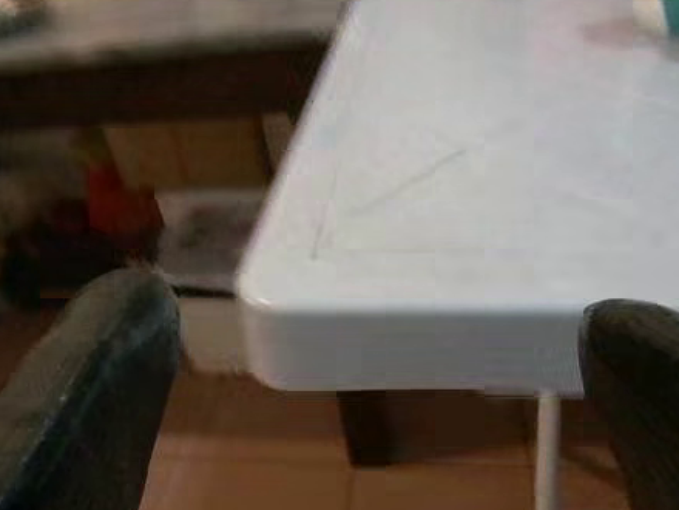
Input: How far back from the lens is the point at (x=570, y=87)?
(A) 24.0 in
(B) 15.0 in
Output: B
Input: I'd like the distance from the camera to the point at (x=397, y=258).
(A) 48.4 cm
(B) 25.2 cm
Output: B
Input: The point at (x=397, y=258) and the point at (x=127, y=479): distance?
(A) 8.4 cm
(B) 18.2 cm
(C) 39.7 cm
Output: B
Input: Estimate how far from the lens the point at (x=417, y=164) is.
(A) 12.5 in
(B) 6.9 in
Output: A
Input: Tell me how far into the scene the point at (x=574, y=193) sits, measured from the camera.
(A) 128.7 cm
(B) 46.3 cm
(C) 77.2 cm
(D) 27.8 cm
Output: D
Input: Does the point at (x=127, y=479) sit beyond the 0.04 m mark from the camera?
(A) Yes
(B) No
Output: A
